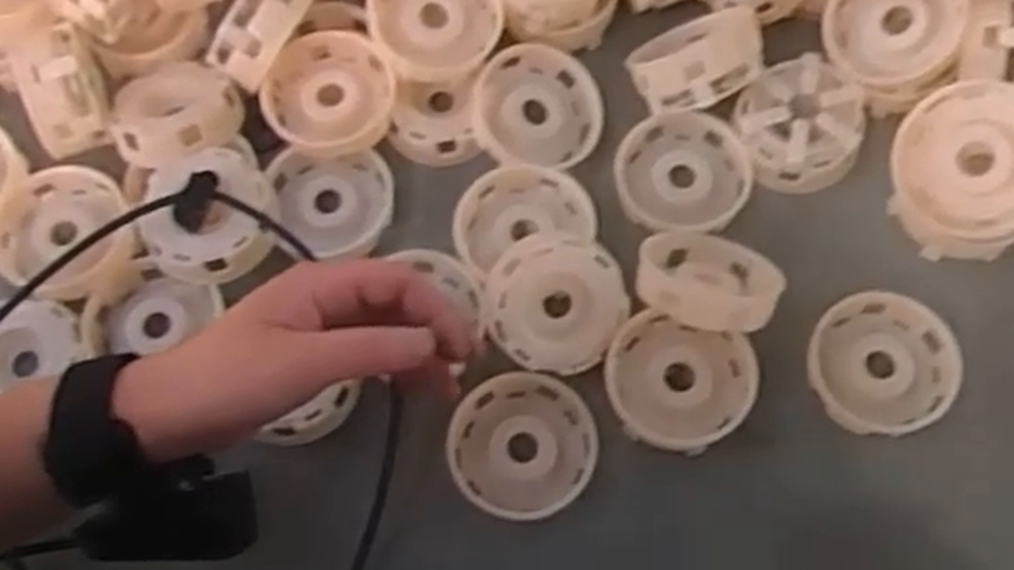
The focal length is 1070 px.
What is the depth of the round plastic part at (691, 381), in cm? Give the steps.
Opposite edges: (604, 380), (759, 380)
Real span ≈ 7.4 cm
Apparent span = 759 − 604 = 155 px
Depth = focal length × real span ÷ apparent span = 1070 × 7.4 ÷ 155 = 51.1 cm
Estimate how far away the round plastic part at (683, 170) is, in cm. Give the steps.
Opposite edges: (613, 170), (753, 170)
Real span ≈ 7.3 cm
Apparent span = 753 − 613 = 140 px
Depth = focal length × real span ÷ apparent span = 1070 × 7.3 ÷ 140 = 55.8 cm
